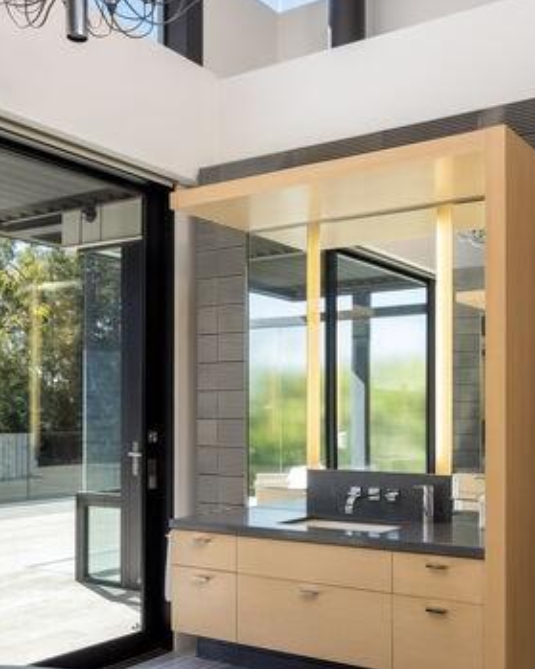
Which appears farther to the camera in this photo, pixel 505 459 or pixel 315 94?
pixel 315 94

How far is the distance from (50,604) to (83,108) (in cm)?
219

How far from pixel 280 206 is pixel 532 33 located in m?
1.28

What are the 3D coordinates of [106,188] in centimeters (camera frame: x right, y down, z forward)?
(-78, -71, 439)

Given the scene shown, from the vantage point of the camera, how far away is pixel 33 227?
157 inches

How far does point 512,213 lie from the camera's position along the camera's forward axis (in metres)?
3.03

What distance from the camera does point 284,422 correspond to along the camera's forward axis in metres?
4.35

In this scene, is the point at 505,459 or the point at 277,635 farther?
the point at 277,635

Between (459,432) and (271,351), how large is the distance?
115 centimetres

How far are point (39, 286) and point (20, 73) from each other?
2.98ft

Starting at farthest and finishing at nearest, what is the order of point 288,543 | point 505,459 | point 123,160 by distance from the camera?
point 123,160, point 288,543, point 505,459

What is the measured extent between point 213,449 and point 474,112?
2.08 m

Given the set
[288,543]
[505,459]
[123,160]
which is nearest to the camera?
[505,459]

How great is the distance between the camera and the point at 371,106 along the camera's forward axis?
413cm

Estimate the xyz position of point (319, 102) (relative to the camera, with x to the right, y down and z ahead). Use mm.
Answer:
(255, -1133, 4325)

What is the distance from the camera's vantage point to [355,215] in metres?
4.05

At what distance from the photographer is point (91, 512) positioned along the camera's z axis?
14.0ft

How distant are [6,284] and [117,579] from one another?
60.6 inches

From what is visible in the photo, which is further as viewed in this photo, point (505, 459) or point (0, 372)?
point (0, 372)

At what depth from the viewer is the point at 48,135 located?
386 cm

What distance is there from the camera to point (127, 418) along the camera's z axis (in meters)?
4.46

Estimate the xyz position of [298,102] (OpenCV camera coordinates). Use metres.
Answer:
(0.16, -1.15, 4.41)

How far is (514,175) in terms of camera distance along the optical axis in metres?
3.04
